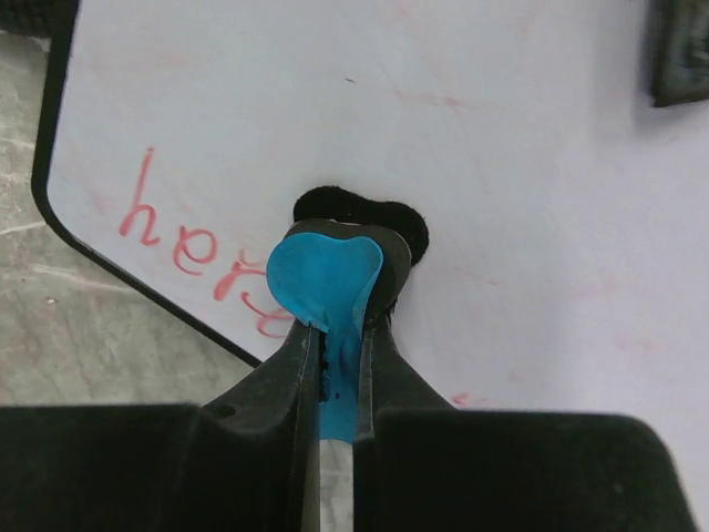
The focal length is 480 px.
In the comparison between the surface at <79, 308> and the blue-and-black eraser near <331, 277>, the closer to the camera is the blue-and-black eraser near <331, 277>.
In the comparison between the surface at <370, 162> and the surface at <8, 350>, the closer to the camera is the surface at <370, 162>.
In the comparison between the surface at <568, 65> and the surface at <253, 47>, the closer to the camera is the surface at <568, 65>.
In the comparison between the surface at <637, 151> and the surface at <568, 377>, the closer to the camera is the surface at <637, 151>.
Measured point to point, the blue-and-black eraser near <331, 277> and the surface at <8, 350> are 15.9 centimetres apart.
